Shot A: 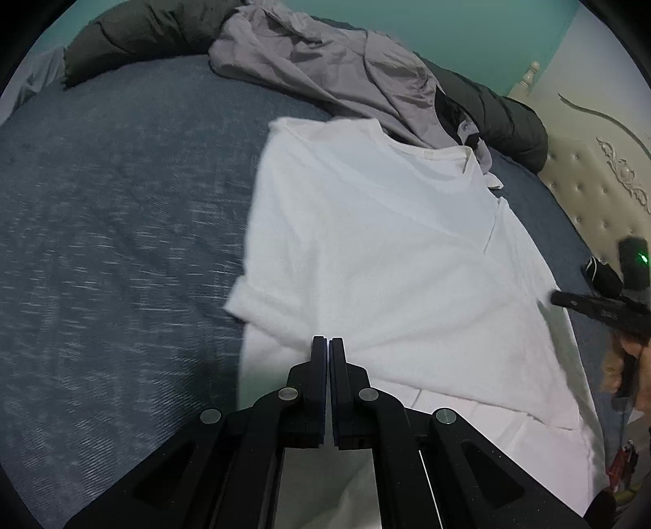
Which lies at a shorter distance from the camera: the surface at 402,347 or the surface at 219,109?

The surface at 402,347

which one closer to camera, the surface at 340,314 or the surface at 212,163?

The surface at 340,314

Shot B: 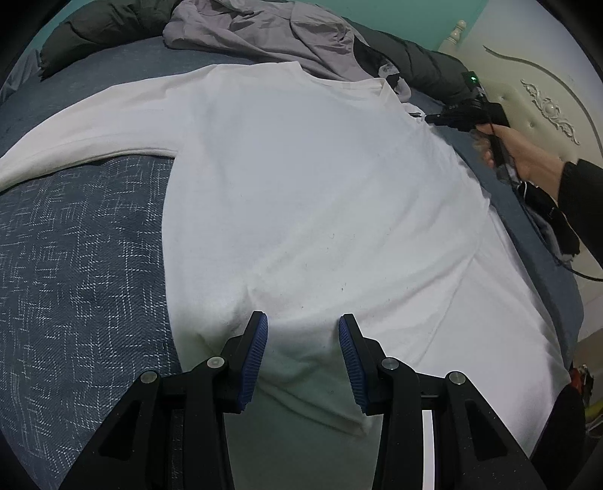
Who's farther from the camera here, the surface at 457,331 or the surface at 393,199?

The surface at 393,199

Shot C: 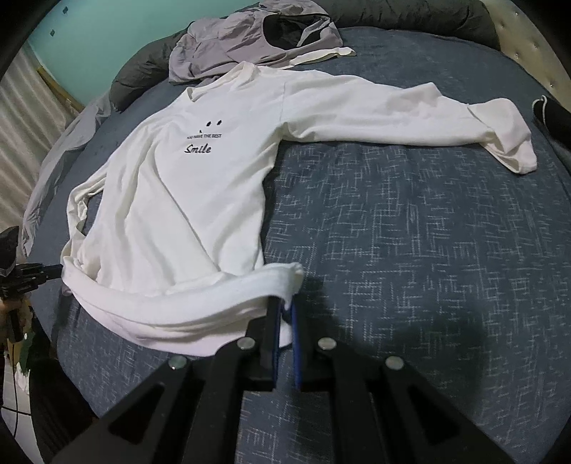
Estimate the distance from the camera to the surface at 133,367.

0.161m

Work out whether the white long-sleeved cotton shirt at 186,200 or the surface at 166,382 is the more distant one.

The white long-sleeved cotton shirt at 186,200

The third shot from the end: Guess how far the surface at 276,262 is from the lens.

0.140m

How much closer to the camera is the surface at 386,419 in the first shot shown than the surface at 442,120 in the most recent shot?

0.117m

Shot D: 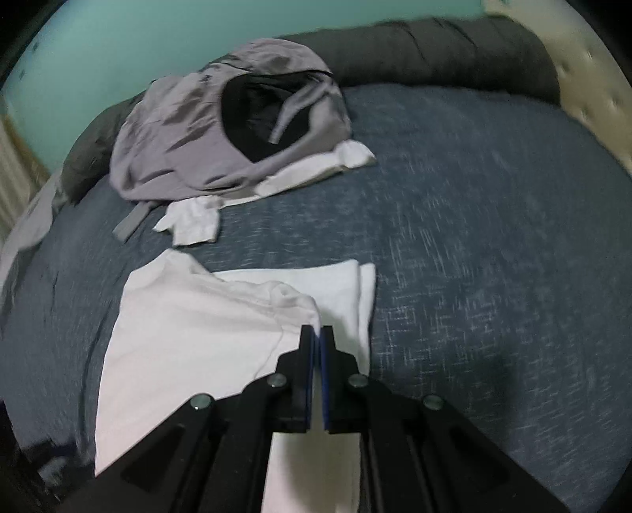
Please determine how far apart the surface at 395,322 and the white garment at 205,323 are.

0.135m

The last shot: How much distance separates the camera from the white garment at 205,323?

0.166m

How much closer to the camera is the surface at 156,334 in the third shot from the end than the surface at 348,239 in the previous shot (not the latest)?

0.071m

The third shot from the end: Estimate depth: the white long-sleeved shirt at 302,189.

0.161m

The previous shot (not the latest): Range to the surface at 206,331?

0.152m

